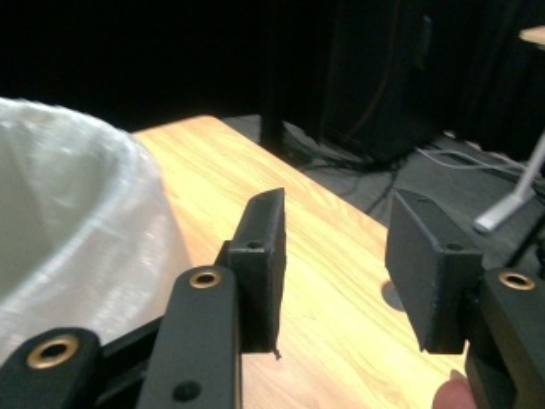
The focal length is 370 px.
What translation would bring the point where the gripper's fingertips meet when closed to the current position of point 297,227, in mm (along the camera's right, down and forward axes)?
(17, 25, 400)

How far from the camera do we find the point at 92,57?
1.226m

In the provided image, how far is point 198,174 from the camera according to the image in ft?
1.998

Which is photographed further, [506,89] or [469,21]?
[506,89]

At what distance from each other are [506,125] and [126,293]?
223.7 cm

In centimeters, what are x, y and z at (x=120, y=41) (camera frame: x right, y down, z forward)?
(-50.0, -53.7, 125.6)

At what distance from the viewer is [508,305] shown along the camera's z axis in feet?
0.192

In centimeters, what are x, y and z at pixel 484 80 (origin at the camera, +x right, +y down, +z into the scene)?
(110.8, -64.7, 184.4)

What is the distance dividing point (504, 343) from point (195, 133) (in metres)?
0.711

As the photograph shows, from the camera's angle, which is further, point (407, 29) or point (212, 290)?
point (407, 29)

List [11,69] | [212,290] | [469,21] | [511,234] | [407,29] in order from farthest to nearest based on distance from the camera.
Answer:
[469,21] → [511,234] → [407,29] → [11,69] → [212,290]

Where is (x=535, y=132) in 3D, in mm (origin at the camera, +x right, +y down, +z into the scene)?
(1352, -373, 1792)

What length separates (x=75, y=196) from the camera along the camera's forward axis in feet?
0.701

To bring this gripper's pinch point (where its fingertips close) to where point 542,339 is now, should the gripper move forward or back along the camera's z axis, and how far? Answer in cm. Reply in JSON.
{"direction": "back", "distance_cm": 6.0}

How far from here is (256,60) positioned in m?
1.664

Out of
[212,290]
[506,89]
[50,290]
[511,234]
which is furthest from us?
[506,89]

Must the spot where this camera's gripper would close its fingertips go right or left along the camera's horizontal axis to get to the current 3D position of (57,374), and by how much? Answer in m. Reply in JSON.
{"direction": "left", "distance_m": 0.047}

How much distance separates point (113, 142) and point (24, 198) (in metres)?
0.081

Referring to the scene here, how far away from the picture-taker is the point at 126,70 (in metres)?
1.320

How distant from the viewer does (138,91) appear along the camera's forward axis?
1383 mm

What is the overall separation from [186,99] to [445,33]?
1153 mm

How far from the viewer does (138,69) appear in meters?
1.345

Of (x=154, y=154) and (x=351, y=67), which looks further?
(x=351, y=67)

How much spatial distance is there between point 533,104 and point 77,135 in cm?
215.3

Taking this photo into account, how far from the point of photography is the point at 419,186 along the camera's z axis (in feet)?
5.606

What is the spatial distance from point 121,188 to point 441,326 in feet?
0.415

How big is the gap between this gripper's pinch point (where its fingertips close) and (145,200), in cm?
8.2
